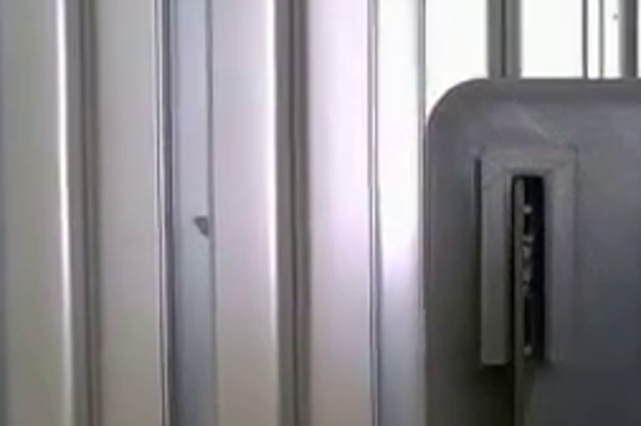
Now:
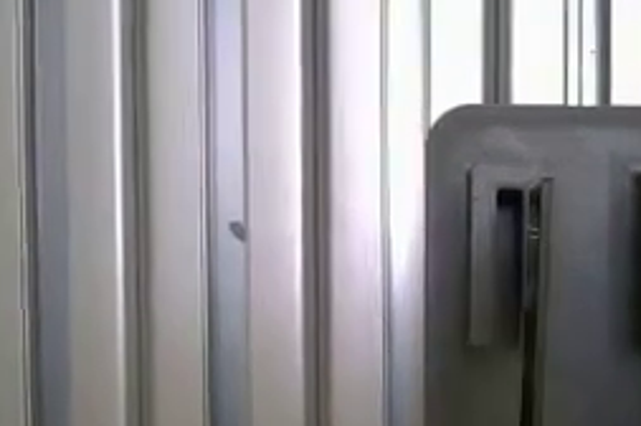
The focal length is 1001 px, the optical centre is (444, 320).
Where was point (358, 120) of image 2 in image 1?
[343, 96]
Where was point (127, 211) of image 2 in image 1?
[72, 204]
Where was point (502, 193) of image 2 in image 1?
[518, 182]
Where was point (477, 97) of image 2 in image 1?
[482, 70]
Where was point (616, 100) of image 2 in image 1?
out of view
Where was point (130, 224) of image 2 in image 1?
[75, 219]
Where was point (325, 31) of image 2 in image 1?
out of view
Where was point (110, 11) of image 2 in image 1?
out of view
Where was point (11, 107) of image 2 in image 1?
out of view
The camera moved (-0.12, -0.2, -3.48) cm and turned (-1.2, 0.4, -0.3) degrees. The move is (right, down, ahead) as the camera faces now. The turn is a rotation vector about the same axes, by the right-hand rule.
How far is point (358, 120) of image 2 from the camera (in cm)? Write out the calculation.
In image 1: (343, 96)
Lens distortion: small
With the camera's turn undone = (343, 96) rotated by (1.2, -0.4, 0.3) degrees = (337, 73)
Parallax in y = 73 - 120 = -47 px
Pixels from centre = 73 - 320 = -247 px
Depth = (focal length * move down - pixels from centre * move ahead) / parallax = (1001 * (-0.2) - (-247) * (-3.48)) / (-47) = (-200.2 - 859.56) / (-47) = -1059.76 / (-47) = 22.5 cm
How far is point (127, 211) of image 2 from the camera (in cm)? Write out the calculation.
In image 1: (72, 204)
Lens distortion: small
With the camera's turn undone = (72, 204) rotated by (1.2, -0.4, 0.3) degrees = (64, 180)
Parallax in x = 64 - 127 = -63 px
Pixels from centre = 64 - 444 = -380 px
Depth = (focal length * move right - pixels from centre * move ahead) / parallax = (1001 * (-0.12) - (-380) * (-3.48)) / (-63) = (-120.12 - 1322.4) / (-63) = -1442.52 / (-63) = 22.9 cm
